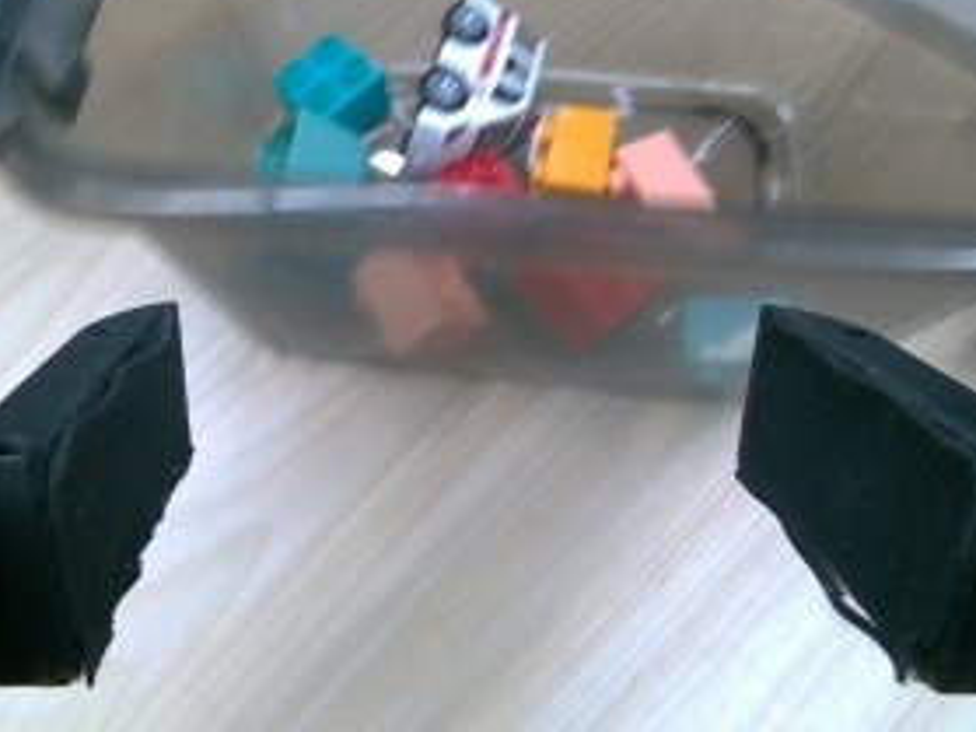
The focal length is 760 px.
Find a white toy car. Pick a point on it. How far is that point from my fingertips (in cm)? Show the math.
Where the fingertips would meet: pixel (463, 362), depth ≈ 11.4 cm
White toy car: pixel (477, 85), depth ≈ 24.8 cm
Ahead = object depth - fingertip depth = 24.8 - 11.4 = 13.4 cm
Right of the fingertips ≈ 1.6 cm
Down from the fingertips ≈ -8.2 cm
Straight-line distance = √(ahead² + right² + down²) = √(13.4² + 1.6² + (-8.2)²) = 15.8 cm
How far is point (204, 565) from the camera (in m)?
0.237
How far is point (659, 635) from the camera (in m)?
0.218
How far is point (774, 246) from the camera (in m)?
0.126
